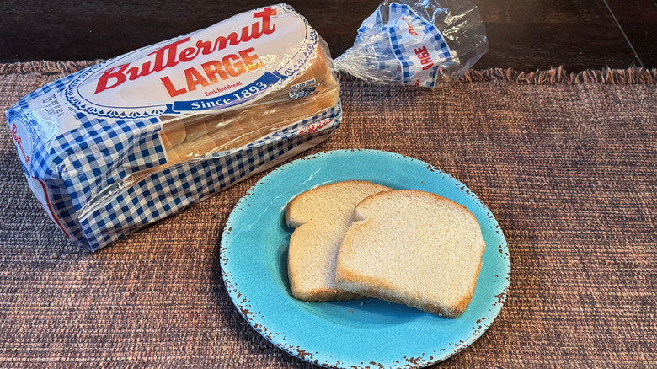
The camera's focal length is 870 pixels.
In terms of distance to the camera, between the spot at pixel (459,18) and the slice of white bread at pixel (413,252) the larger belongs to the spot at pixel (459,18).
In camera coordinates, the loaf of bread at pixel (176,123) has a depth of 28 inches.
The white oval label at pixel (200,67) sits 29 inches from the camera.
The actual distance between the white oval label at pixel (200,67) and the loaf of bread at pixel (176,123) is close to 2 inches.
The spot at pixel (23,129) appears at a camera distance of 27 inches.
